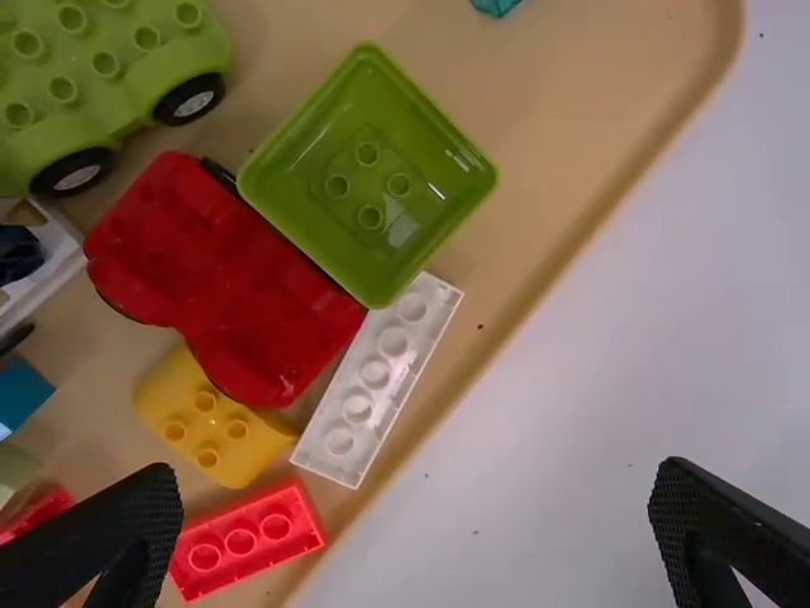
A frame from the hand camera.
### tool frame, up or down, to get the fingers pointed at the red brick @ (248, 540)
down

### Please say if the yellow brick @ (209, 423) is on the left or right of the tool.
left

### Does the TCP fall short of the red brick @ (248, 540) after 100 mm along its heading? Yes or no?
No

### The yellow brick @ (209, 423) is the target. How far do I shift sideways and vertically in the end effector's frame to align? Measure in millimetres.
left 81; down 51

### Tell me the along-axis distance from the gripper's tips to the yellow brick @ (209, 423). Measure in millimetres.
82

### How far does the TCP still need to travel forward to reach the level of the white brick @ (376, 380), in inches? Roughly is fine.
4

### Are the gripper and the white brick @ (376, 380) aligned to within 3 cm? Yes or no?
No

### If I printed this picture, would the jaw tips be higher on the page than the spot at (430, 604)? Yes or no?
Yes

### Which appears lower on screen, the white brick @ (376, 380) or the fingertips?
The fingertips

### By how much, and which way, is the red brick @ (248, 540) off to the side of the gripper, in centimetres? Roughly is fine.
left 7

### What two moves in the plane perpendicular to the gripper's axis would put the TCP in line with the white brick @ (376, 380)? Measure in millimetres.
left 17; down 45

